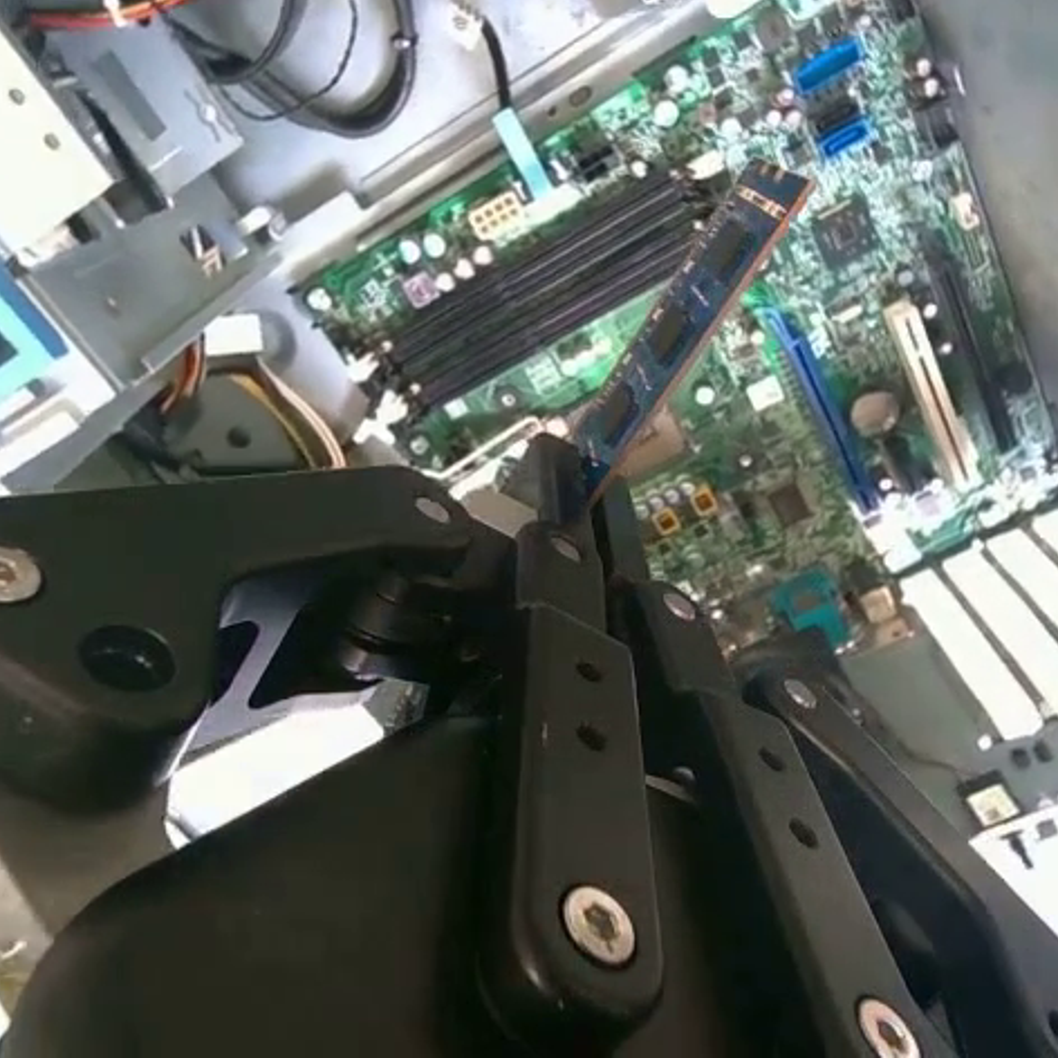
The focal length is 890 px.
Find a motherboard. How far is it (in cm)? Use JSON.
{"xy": [859, 424], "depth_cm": 37.1}
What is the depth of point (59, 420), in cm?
21.6
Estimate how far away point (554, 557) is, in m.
0.116
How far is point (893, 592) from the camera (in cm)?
39.8
